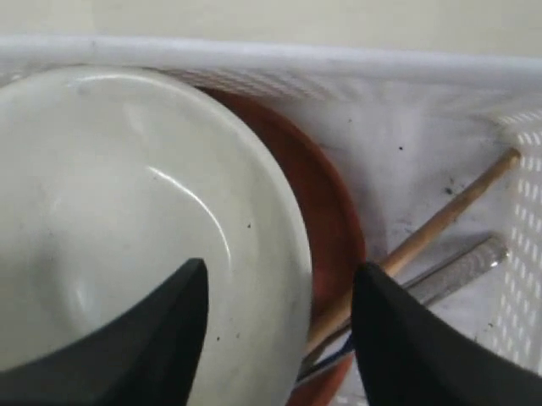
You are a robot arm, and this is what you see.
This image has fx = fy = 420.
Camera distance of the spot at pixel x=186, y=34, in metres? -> Somewhere near 0.190 m.
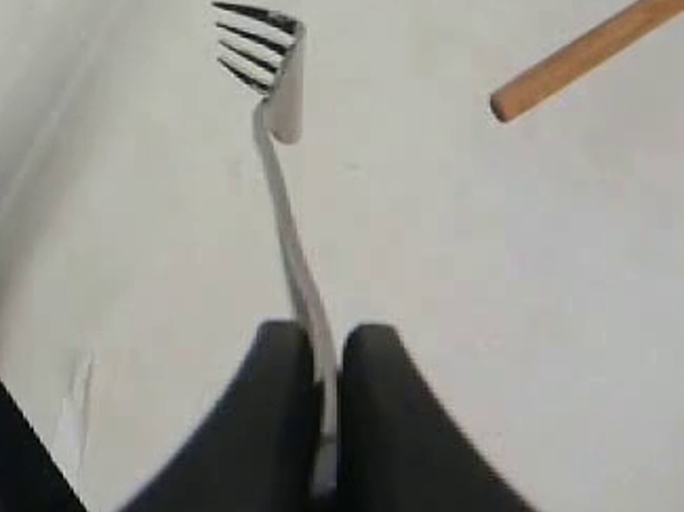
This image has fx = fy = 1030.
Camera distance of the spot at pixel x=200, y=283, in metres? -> Somewhere near 0.445 m.
